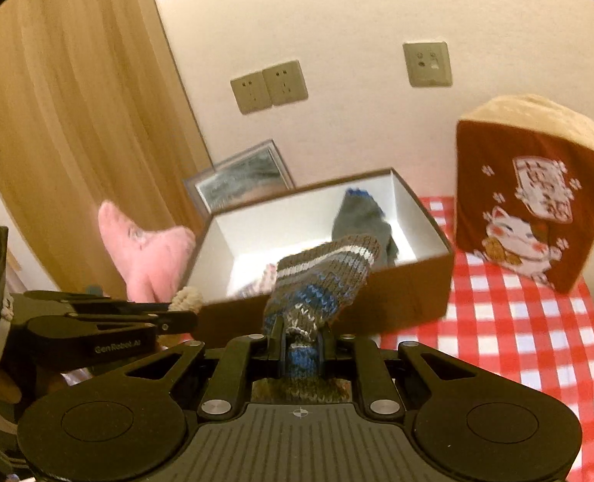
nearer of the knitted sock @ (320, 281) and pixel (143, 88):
the knitted sock @ (320, 281)
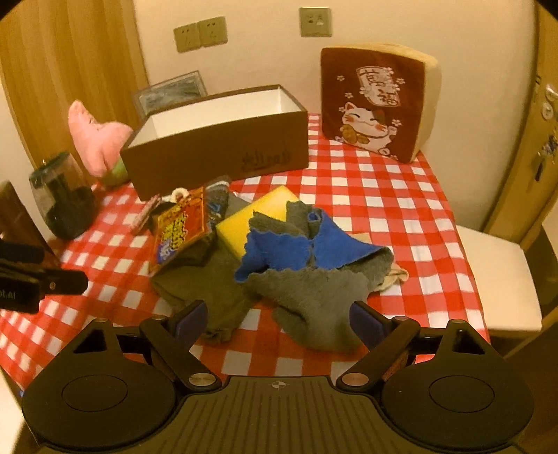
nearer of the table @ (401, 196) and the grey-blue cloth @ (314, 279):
the grey-blue cloth
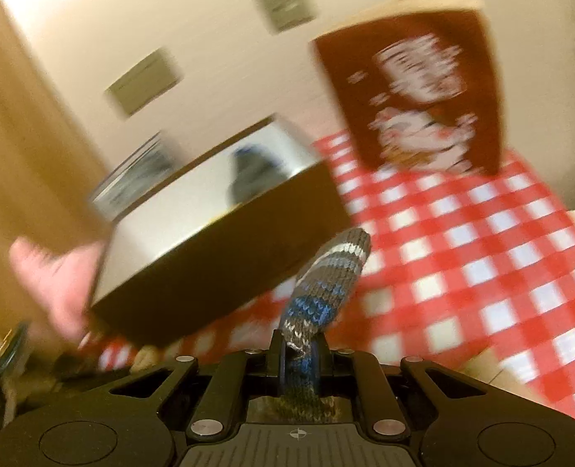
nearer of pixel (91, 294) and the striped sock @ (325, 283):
the striped sock @ (325, 283)
